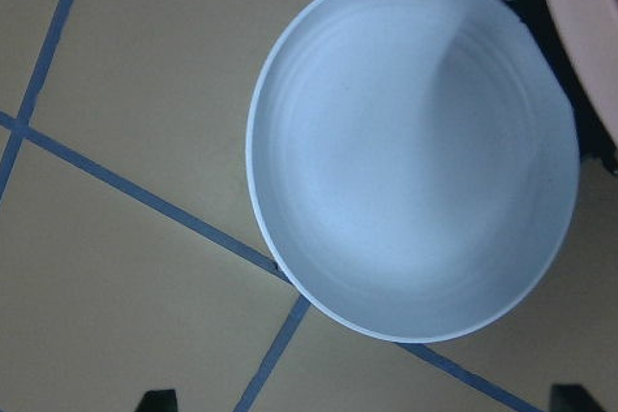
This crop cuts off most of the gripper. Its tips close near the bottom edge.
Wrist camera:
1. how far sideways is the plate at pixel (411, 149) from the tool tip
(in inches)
Right 1.8 inches.
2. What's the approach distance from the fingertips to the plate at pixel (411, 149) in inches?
8.6 inches.
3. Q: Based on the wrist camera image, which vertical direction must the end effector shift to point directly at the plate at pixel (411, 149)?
Up.
